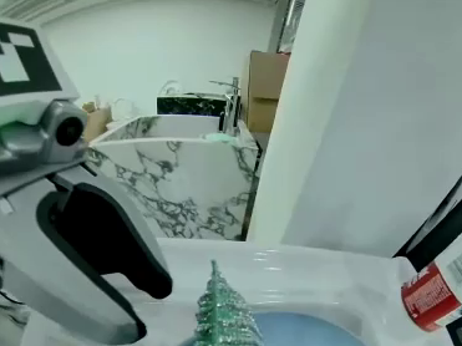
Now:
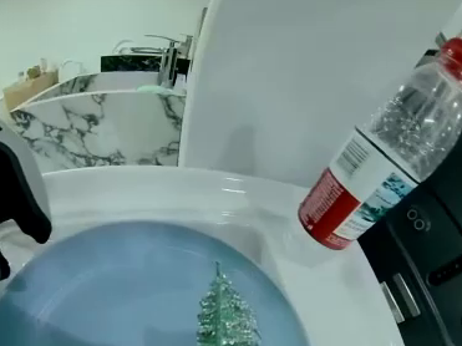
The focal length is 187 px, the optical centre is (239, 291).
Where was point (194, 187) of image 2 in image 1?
[306, 267]
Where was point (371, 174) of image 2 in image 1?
out of view
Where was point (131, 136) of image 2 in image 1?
[204, 185]
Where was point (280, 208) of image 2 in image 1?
[377, 285]
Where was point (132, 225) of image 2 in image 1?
[265, 315]
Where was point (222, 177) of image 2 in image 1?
[327, 255]
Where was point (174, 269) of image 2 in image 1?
out of view
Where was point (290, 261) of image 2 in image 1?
[389, 340]
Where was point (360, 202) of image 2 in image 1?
out of view
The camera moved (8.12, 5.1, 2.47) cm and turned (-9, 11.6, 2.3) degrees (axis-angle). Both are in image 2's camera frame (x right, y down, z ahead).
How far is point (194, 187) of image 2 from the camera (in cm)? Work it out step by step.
Match in image 1: (306, 267)
Lens distortion: too large to triangulate
Depth by eye ≈ 18.8 cm
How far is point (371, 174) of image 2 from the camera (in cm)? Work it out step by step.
Match in image 1: out of view, so can't triangulate
Depth by eye ≈ 10.0 cm
